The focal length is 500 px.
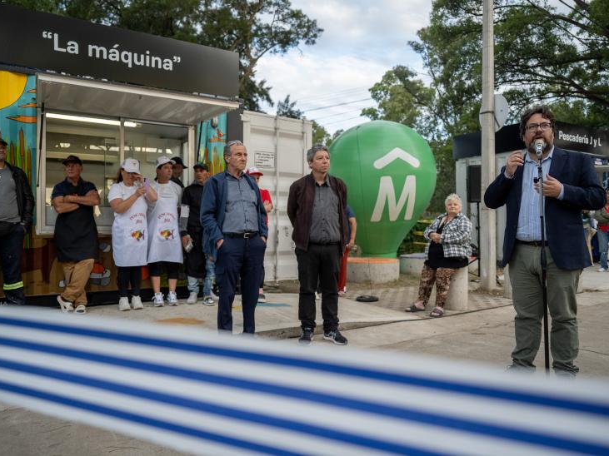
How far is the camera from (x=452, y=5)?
1845cm

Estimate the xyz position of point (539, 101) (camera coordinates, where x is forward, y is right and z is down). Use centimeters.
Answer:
(1895, 900, -487)

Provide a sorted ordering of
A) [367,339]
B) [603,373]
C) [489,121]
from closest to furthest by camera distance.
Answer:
[603,373], [367,339], [489,121]

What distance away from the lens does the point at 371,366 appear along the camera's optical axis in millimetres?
1066

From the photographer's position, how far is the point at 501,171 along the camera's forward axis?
12.0 ft

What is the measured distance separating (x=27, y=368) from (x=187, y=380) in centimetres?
85

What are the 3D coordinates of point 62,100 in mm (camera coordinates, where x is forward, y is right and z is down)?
(6228, -2994, -1585)

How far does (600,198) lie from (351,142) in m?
6.91

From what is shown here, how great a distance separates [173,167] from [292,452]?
618cm

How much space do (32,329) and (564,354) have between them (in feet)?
10.3

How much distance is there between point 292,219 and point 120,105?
10.1ft

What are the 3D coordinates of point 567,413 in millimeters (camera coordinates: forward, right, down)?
(878, 468, 329)

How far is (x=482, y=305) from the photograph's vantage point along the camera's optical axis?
24.1 ft

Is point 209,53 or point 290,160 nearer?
point 209,53

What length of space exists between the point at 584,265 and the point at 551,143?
0.85 m

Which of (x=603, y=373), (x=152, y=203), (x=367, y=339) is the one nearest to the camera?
(x=603, y=373)

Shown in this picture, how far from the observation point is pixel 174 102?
641 cm

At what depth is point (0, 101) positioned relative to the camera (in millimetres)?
5764

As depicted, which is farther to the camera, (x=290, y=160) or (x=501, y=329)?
(x=290, y=160)

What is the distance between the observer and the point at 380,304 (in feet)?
24.4

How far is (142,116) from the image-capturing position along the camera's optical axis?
7183 mm

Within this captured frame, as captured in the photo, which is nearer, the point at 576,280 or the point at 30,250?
the point at 576,280

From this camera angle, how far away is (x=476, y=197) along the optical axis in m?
8.83
